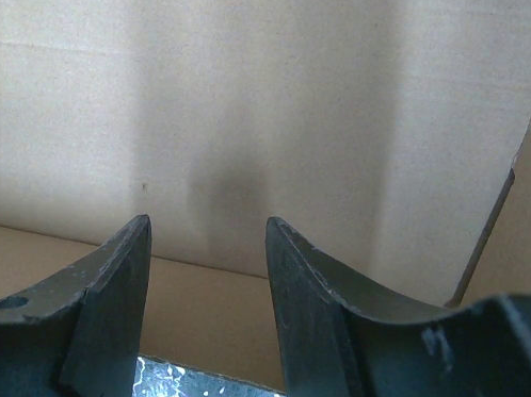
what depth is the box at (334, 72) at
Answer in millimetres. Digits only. 154
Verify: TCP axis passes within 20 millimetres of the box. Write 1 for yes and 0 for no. 0
